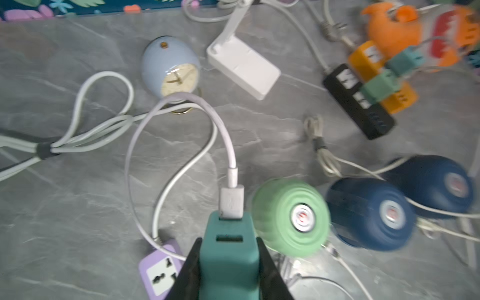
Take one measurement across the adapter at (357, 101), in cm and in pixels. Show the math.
Physical span ≈ 15.4 cm
Edge pixels: (332, 71), (385, 134)
Span in the image = √((385 - 332)² + (134 - 71)²) = 82 px
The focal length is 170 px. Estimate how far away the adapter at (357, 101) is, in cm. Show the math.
Depth = focal length × physical span / span in the image = 170 × 15.4 / 82 = 31.9 cm
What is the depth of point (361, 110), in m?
0.334
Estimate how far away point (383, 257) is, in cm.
29.9
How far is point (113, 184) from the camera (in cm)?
26.8
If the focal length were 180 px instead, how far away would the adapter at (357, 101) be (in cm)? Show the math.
Depth = focal length × physical span / span in the image = 180 × 15.4 / 82 = 33.8 cm
